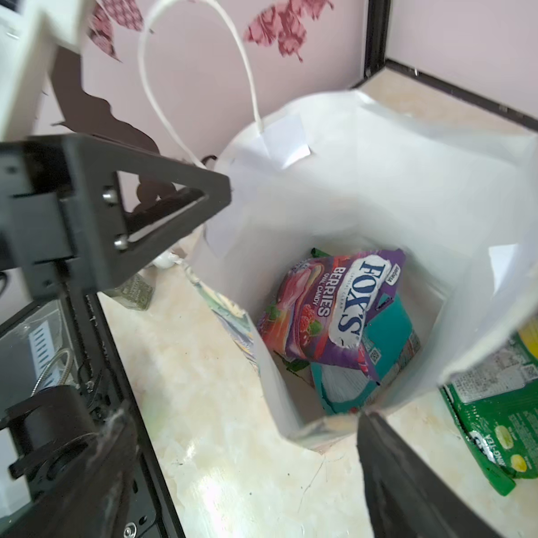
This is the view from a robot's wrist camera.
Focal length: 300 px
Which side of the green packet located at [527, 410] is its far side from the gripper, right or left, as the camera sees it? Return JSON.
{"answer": "right"}
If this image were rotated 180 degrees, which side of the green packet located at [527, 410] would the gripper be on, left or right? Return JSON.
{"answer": "right"}
